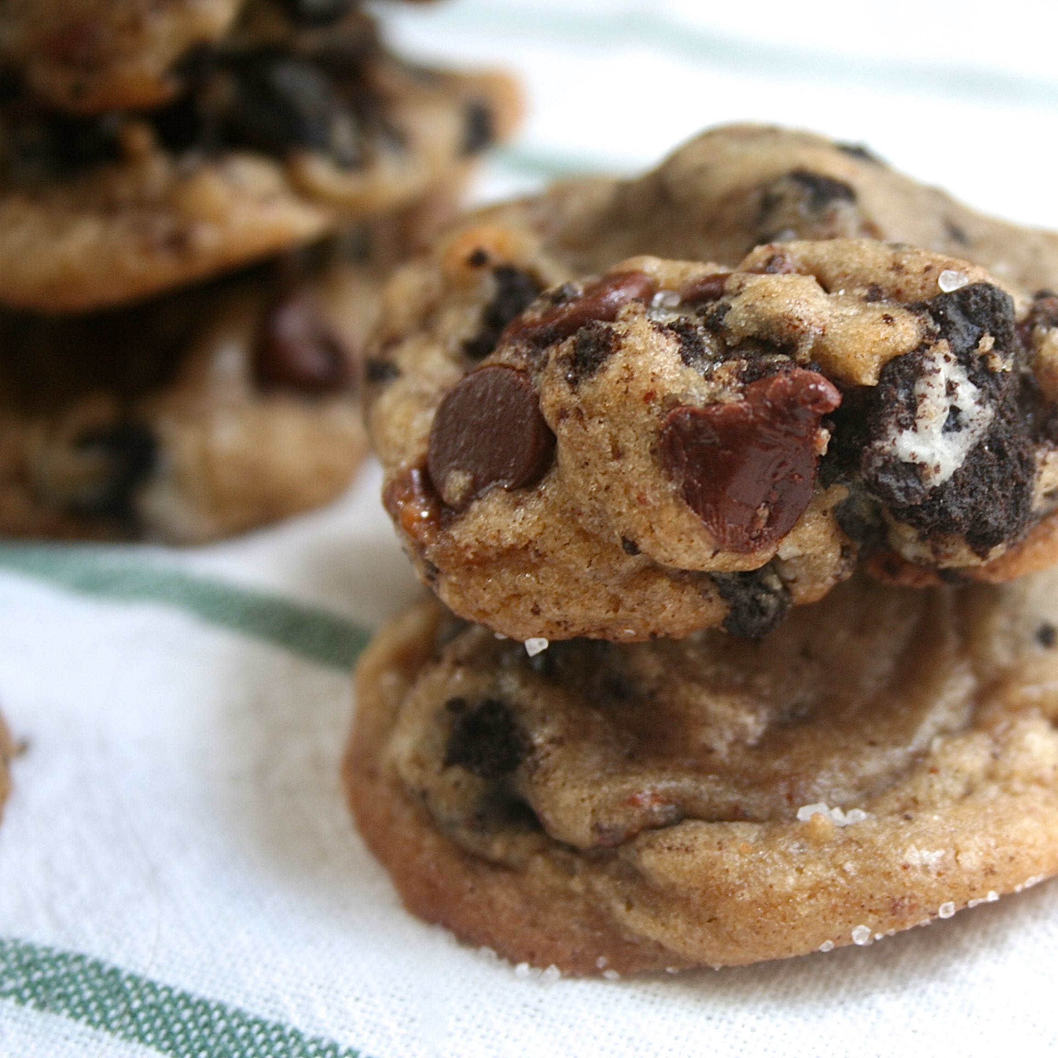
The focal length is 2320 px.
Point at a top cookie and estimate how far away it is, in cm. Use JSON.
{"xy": [741, 416], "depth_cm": 16.0}
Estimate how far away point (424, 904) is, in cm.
18.5
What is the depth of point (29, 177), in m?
0.225
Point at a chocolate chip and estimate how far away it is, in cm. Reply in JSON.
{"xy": [749, 457], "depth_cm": 16.0}
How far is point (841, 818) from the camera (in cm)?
17.7
